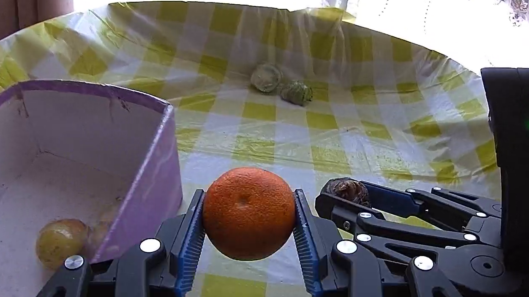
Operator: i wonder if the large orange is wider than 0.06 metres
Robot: No.
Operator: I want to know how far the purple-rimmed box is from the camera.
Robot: 0.290 metres.
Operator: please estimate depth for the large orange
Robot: 0.098 metres.
